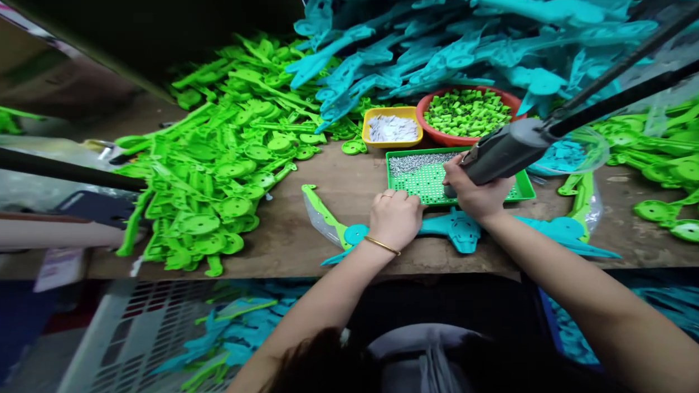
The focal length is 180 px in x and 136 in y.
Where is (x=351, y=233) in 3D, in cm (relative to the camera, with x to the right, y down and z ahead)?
(0.5, 8.1, 30.9)

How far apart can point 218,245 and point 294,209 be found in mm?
133

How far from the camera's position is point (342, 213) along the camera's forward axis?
1.216 ft

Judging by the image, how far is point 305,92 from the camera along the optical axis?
0.448 m

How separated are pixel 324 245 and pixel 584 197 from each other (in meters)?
0.468

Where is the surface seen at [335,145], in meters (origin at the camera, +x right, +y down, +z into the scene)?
(-0.026, -0.150, 0.427)

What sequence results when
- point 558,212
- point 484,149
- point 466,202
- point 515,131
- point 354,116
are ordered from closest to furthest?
1. point 515,131
2. point 484,149
3. point 466,202
4. point 558,212
5. point 354,116

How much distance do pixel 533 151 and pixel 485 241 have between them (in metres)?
0.238

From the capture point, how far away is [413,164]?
0.333 m

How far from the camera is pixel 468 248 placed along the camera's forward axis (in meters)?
0.238

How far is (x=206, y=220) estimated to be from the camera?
1.245 ft

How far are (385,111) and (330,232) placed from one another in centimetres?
34.1

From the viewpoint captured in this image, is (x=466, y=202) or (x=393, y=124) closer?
(x=466, y=202)

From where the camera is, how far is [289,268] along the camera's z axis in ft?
1.179

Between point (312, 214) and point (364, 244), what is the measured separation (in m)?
0.146

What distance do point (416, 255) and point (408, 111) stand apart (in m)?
0.386

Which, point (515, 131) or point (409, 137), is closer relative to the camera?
point (515, 131)

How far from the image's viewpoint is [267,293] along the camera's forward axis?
0.819 metres

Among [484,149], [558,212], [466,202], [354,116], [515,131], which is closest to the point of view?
[515,131]

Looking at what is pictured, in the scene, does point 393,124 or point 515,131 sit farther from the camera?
point 393,124

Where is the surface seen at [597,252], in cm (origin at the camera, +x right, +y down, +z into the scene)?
(35.6, 11.1, 17.6)

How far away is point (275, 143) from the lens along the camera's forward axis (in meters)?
0.428

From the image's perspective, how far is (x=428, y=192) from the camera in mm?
310
